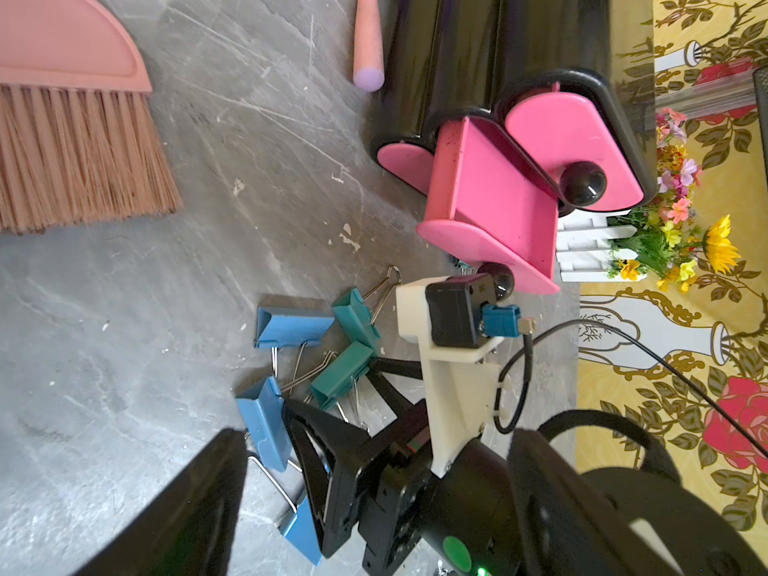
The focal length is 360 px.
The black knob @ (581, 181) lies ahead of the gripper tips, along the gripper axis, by 0.181 m.
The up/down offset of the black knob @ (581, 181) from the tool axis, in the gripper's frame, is 0.013 m up.
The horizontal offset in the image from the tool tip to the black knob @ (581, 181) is 0.147 m to the right.
